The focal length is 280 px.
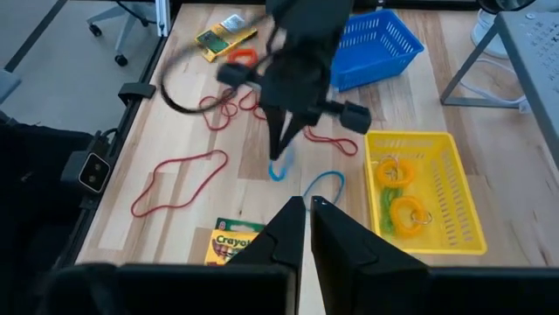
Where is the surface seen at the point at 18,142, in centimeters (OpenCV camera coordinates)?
(-64.0, -4.3, 68.7)

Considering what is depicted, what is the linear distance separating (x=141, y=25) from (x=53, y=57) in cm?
57.3

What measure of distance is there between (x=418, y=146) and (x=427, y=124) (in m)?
0.082

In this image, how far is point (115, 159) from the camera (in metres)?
0.423

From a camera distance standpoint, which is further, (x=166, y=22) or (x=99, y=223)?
(x=166, y=22)

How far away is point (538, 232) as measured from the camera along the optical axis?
0.357 m

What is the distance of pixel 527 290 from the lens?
1.33 inches

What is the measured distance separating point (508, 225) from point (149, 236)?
46.7 cm

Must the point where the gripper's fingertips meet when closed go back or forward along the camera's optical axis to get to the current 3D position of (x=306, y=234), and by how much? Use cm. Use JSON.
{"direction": "forward", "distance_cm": 25.6}

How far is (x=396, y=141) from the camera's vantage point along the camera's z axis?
14.82 inches

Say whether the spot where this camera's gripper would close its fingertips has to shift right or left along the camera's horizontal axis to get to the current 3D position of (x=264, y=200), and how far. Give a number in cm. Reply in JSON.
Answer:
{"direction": "left", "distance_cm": 3.1}

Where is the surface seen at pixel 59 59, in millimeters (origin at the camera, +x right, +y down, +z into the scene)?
(-1388, -635, 1768)

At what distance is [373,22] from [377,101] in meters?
0.154

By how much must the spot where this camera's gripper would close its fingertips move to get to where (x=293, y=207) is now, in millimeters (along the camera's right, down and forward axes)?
(-6, -3, -18)

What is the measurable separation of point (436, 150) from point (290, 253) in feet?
1.261

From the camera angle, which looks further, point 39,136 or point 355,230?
point 39,136

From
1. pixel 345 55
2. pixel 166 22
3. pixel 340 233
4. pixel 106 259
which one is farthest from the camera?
pixel 166 22

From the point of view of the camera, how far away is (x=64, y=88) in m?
1.643

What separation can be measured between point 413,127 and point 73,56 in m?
2.108

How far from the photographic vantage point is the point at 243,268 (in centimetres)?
3.4

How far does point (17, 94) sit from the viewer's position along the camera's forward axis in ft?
5.366

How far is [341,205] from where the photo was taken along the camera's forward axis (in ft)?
1.250

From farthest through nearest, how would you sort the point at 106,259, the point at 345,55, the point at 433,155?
the point at 345,55 > the point at 433,155 > the point at 106,259

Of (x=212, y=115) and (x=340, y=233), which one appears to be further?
(x=212, y=115)

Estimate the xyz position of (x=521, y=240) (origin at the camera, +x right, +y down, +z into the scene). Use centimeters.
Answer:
(30.6, 10.1, 35.2)

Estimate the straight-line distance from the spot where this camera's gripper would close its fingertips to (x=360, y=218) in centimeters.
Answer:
28.6

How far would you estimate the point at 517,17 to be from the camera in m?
0.323
